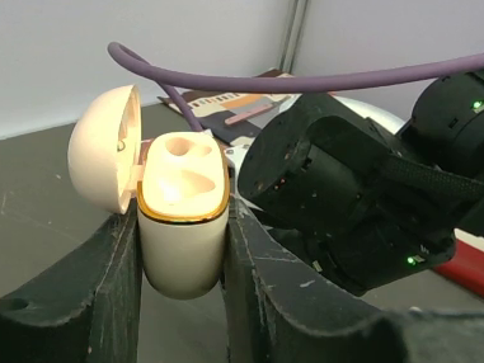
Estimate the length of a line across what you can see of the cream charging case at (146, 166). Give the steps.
Physical size ≈ 5.0 cm
Endpoints: (94, 100), (222, 261)
Apparent size = √((222 - 94)² + (261 - 100)²) = 206 px
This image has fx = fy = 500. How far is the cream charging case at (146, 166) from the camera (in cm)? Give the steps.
Depth = focal length × physical size / apparent size = 500 × 5.0 / 206 = 12.1 cm
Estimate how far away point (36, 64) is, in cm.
69.5
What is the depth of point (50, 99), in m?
0.734
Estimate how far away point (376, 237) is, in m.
0.272
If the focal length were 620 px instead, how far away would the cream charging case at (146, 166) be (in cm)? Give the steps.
Depth = focal length × physical size / apparent size = 620 × 5.0 / 206 = 15.0 cm
